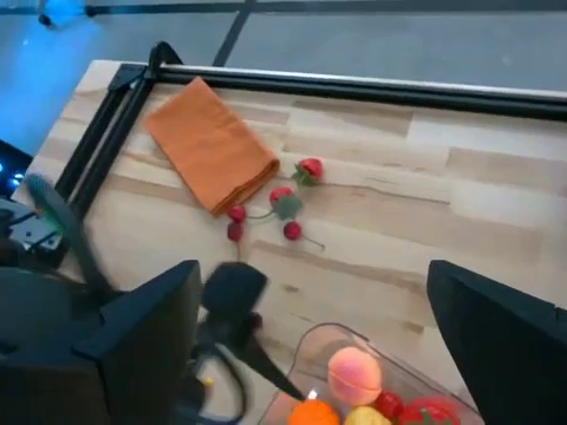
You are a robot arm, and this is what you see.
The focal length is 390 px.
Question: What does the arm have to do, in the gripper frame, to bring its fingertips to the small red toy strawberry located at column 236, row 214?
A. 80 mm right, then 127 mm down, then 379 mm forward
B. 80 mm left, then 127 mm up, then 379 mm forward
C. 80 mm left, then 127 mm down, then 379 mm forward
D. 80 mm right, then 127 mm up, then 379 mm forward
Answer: C

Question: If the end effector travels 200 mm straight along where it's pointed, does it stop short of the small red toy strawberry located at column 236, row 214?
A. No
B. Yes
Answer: B

